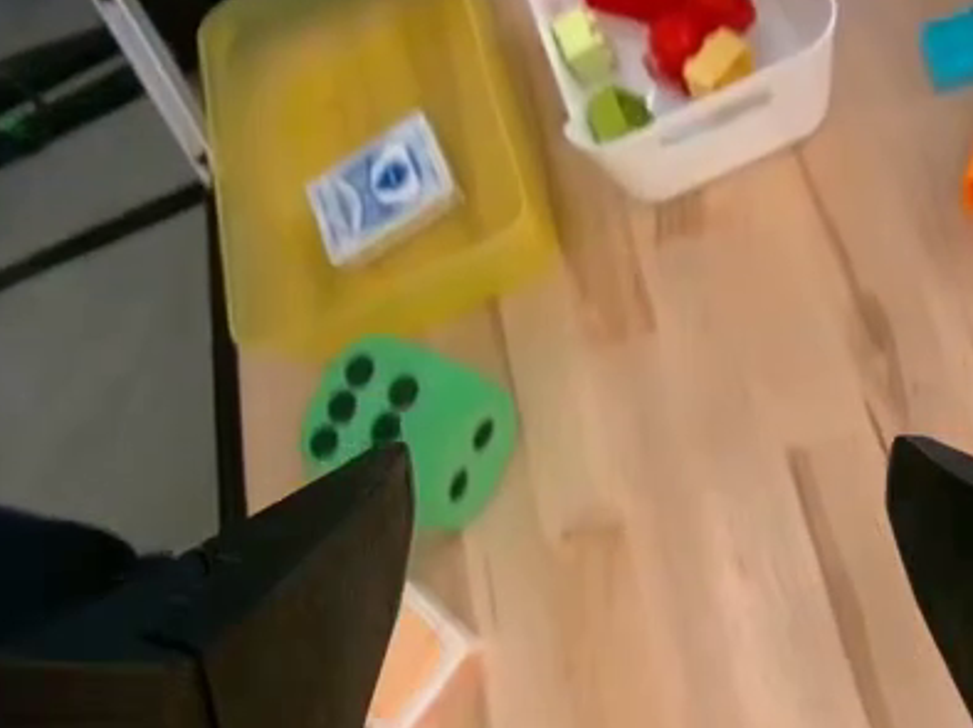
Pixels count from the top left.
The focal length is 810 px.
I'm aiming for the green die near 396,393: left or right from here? From what I can see, left.
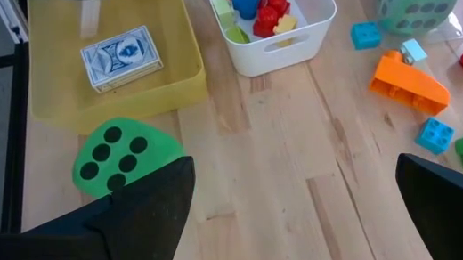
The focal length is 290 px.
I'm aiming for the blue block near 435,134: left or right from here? From what I can see, right.
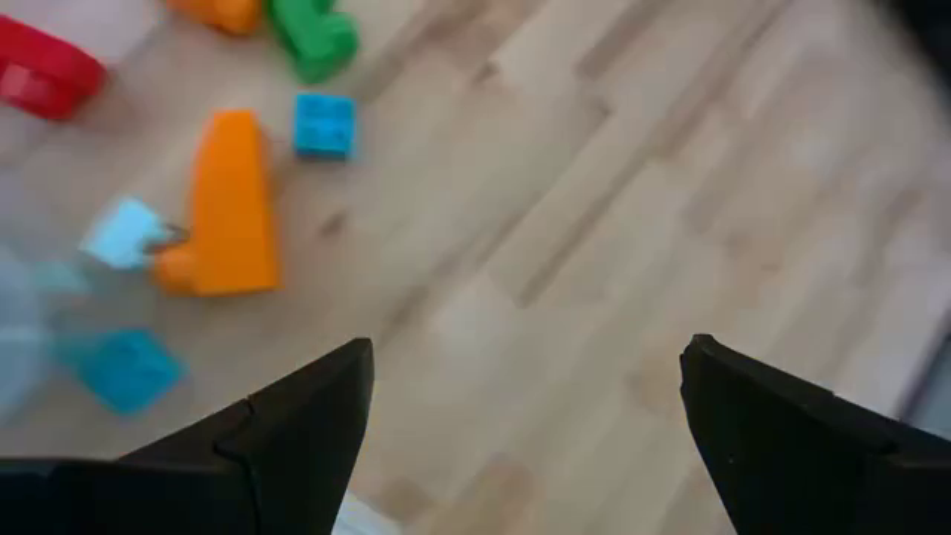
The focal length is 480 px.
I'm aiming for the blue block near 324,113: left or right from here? From what I can see, left.
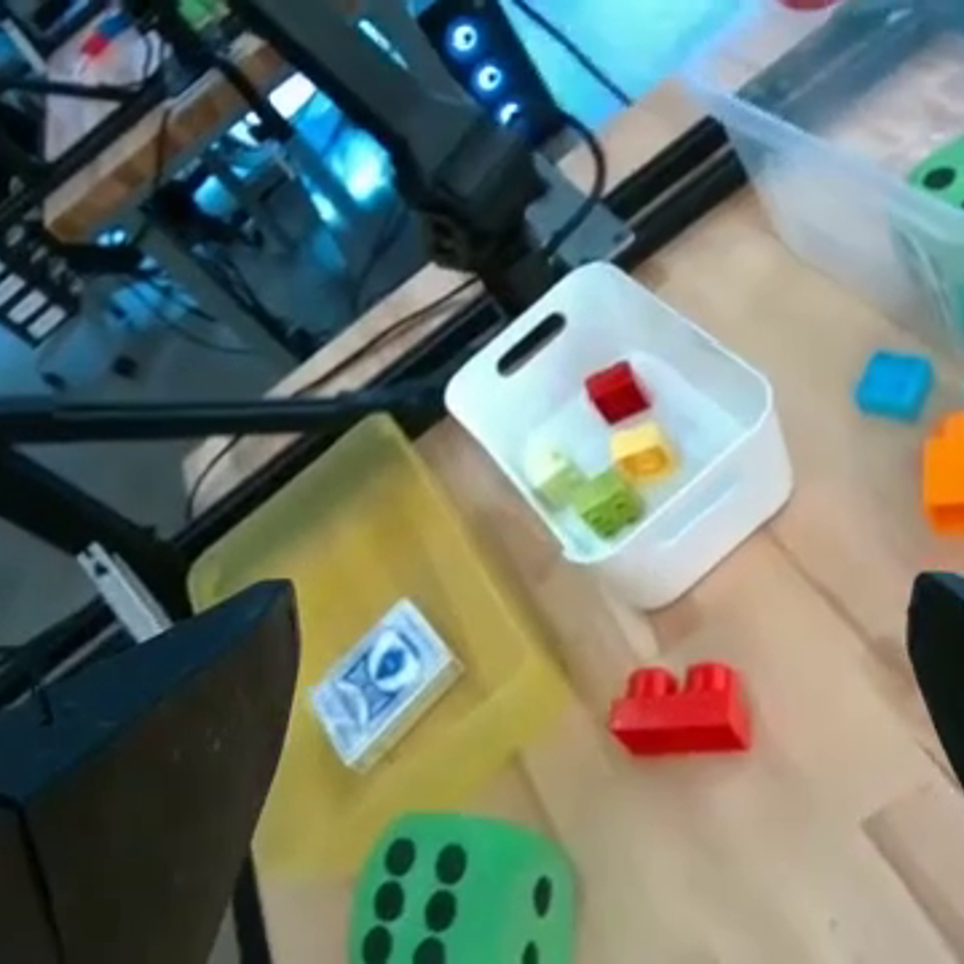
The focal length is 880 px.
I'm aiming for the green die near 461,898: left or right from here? From what I can see, left.
